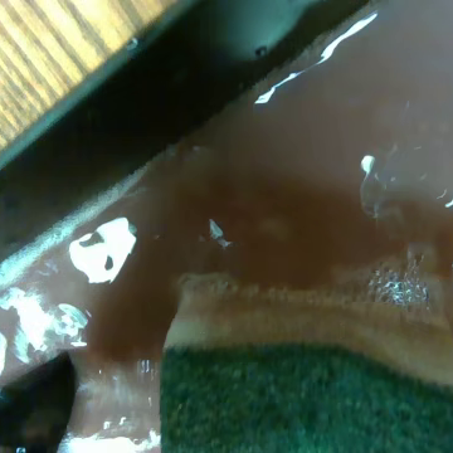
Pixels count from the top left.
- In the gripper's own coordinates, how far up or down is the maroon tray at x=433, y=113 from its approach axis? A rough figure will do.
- Up 6cm.
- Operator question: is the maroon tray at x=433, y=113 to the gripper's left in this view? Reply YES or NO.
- NO.
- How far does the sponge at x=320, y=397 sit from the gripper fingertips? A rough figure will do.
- ~3cm.
